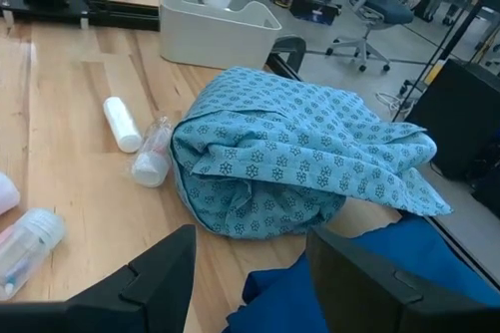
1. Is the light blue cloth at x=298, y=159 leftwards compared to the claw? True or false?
false
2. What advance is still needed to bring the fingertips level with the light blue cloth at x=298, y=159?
Approx. 5.3 inches.
